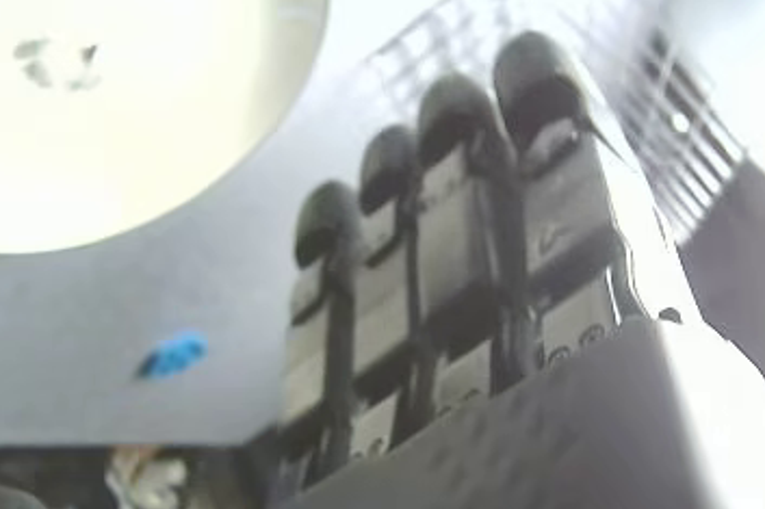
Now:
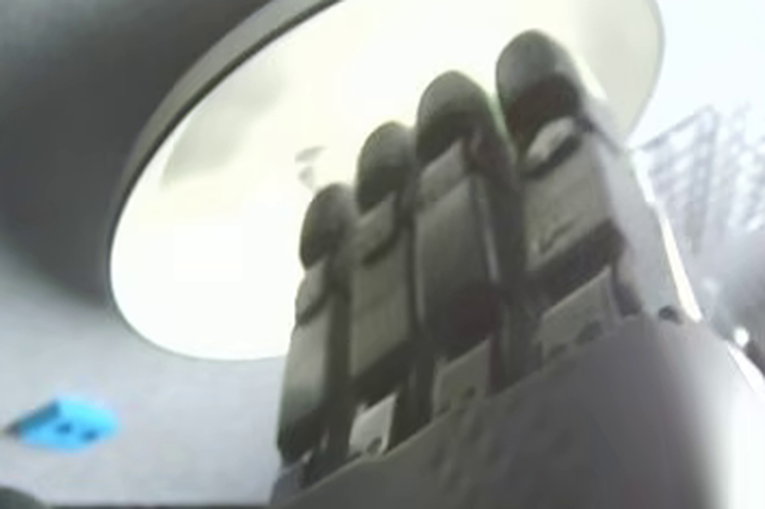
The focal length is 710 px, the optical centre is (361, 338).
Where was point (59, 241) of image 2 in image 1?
out of view
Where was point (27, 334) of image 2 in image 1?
out of view
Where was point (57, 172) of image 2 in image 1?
out of view
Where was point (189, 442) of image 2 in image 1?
[13, 370]
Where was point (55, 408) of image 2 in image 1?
out of view
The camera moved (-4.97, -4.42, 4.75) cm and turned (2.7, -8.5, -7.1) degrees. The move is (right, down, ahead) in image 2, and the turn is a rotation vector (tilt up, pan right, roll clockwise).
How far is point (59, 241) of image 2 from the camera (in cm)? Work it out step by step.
In image 1: out of view, so can't triangulate
Estimated depth ≈ 21.8 cm
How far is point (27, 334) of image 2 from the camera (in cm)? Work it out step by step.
In image 1: out of view, so can't triangulate
Estimated depth ≈ 25.5 cm
